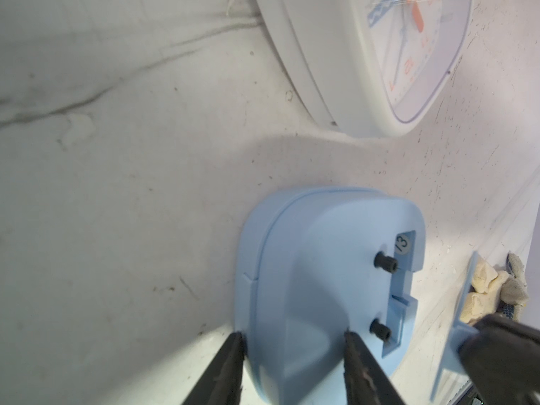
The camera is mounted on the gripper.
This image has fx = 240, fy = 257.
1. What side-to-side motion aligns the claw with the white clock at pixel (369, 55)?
2.3 centimetres right, approximately.
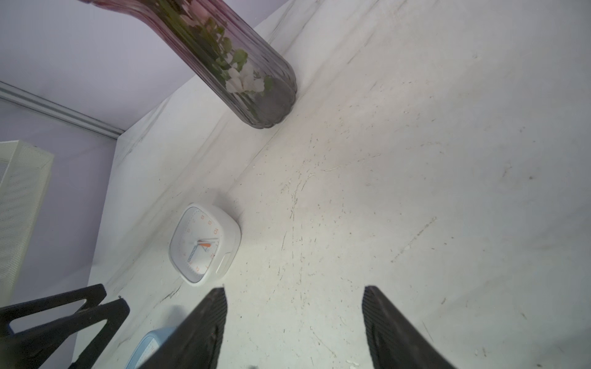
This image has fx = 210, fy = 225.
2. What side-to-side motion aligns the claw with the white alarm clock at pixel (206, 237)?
12.1 centimetres left, approximately.
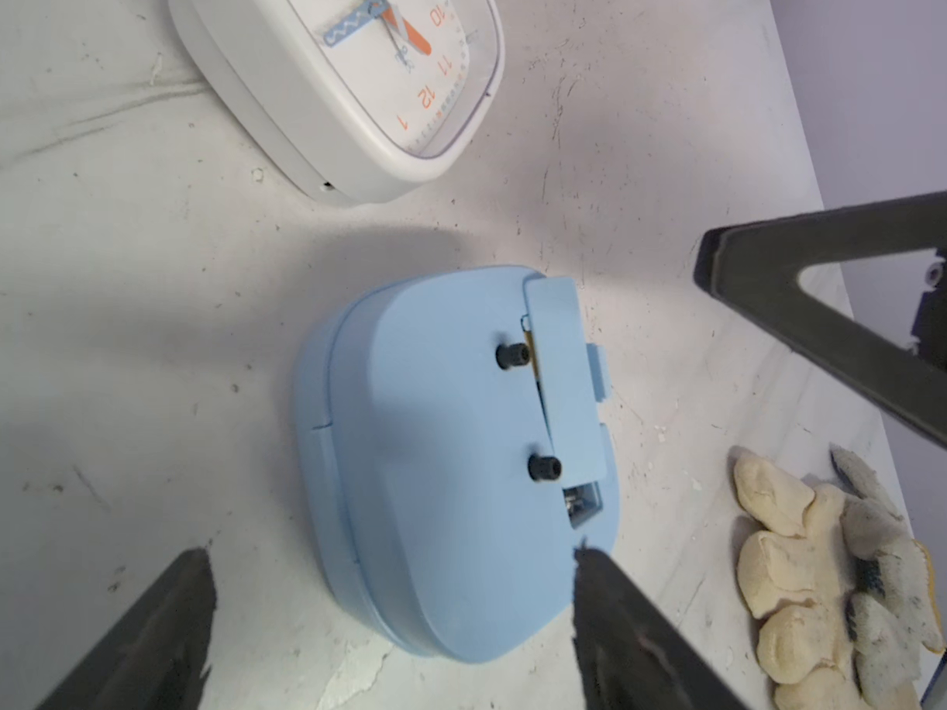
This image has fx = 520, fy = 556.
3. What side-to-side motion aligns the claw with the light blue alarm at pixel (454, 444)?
1.3 centimetres right, approximately.
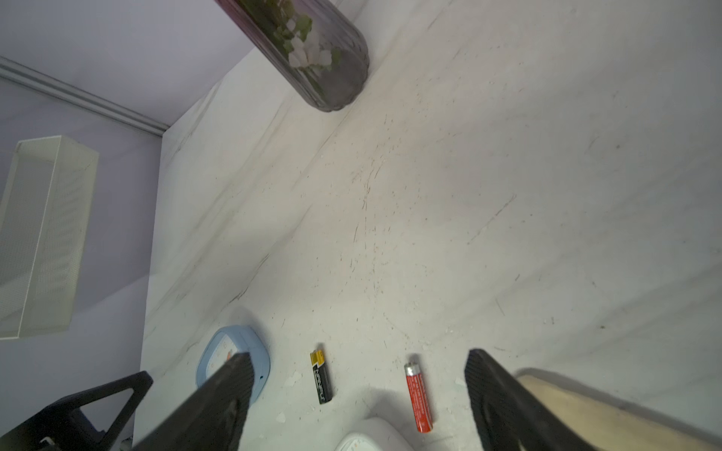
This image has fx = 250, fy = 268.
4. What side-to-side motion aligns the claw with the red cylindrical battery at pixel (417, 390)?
5.2 centimetres right, approximately.
